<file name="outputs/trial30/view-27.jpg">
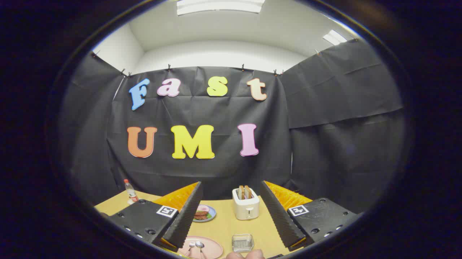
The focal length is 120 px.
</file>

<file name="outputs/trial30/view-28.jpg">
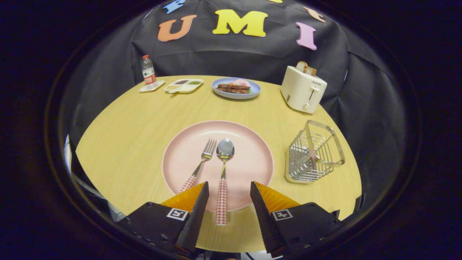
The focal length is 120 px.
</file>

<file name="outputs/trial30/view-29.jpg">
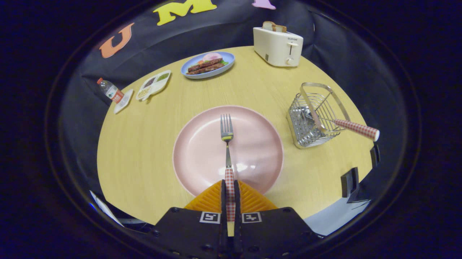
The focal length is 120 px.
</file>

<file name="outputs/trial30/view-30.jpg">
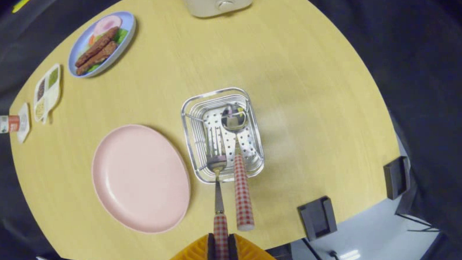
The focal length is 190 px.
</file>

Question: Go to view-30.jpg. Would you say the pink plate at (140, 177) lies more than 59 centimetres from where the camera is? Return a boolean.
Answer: False

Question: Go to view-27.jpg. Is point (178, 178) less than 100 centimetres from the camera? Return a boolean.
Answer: True

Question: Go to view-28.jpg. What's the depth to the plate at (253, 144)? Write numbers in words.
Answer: Twenty-four centimetres

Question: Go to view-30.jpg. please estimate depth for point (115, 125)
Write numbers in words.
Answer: Thirty-one centimetres

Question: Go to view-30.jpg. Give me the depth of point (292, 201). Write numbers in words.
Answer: Twenty-eight centimetres

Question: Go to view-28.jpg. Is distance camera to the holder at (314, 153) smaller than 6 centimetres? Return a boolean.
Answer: False

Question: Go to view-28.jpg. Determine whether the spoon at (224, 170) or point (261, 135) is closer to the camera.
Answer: The spoon at (224, 170)

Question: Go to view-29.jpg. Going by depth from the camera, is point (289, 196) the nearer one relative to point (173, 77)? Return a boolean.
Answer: True

